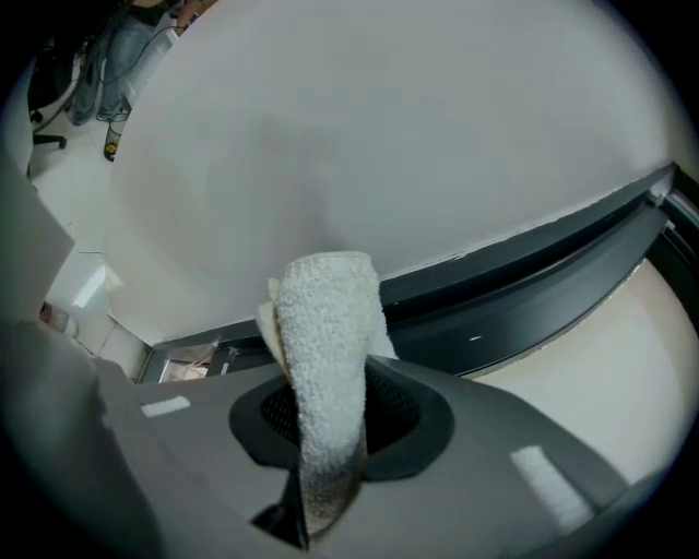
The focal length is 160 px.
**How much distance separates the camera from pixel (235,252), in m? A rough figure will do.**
approximately 0.14 meters

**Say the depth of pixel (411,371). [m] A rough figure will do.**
approximately 0.07 meters

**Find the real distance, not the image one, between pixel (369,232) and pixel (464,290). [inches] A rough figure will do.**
approximately 3 inches

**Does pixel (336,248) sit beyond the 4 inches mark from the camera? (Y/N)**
Y

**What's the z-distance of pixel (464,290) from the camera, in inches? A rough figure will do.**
approximately 4 inches

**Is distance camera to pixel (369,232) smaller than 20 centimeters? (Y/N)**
Y

